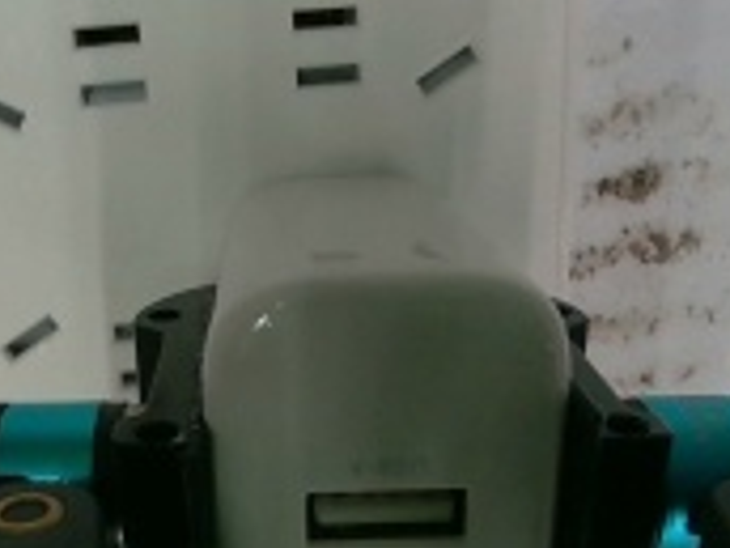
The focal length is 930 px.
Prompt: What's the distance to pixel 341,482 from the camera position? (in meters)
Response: about 0.077 m

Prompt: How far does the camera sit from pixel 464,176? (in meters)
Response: about 0.119 m

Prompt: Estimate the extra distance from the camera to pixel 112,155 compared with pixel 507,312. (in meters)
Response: about 0.033 m

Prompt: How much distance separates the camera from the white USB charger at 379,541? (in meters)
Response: about 0.079 m

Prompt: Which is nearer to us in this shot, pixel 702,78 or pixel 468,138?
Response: pixel 468,138

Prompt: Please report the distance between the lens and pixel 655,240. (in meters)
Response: about 0.157 m

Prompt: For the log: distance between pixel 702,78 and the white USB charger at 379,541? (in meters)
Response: about 0.103 m

